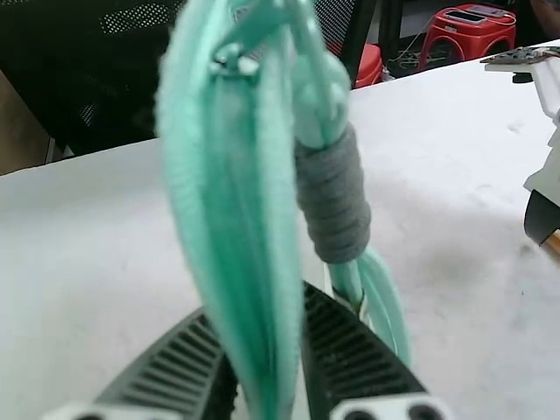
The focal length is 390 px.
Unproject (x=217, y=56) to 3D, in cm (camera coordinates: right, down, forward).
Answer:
(-1.4, -3.5, 8.9)

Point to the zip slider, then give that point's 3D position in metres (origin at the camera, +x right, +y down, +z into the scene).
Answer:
[232, 58], at (-0.011, -0.035, 0.090)

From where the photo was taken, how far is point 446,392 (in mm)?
227

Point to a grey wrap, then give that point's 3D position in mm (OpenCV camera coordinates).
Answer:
(332, 196), at (15, -4, 114)

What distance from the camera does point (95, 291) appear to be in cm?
30.6

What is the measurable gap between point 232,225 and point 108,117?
540 millimetres

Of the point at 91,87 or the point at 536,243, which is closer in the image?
the point at 536,243

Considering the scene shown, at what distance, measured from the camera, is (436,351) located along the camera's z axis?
24.6 cm

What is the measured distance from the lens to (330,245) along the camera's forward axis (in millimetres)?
127

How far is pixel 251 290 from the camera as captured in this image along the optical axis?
0.097 metres

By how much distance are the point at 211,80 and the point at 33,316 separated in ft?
0.933

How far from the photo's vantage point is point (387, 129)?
43.7 centimetres

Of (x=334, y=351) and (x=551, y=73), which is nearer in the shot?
(x=334, y=351)

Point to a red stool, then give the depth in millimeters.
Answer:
[473, 30], 1543 millimeters

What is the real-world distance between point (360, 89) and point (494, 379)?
1.239 ft

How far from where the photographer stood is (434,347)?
0.248 m

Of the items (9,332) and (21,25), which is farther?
(21,25)

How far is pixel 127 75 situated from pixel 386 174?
0.355 m

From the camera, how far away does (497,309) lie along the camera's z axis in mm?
264

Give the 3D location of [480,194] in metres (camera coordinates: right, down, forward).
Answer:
(0.175, -0.015, 0.347)
